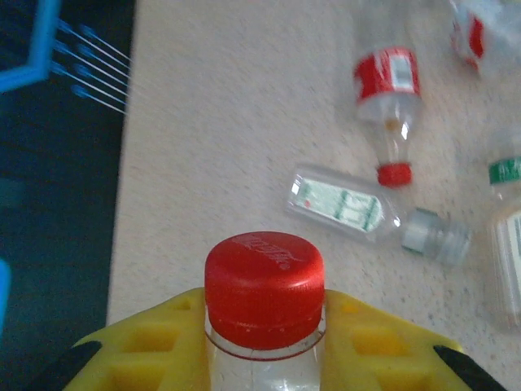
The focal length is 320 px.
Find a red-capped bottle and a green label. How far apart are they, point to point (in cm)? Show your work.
Red-capped bottle: pixel (386, 76), depth ≈ 29.2 cm
Green label: pixel (355, 209), depth ≈ 28.3 cm
Difference in the image plane ≈ 12.7 cm
Depth difference = 29.2 − 28.3 = 0.9 cm
Distance = √(difference in the image plane² + depth difference²) = √(12.7² + 0.9²) = 12.7 cm
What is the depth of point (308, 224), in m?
0.36
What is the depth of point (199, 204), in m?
0.44
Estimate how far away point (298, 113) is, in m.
0.40
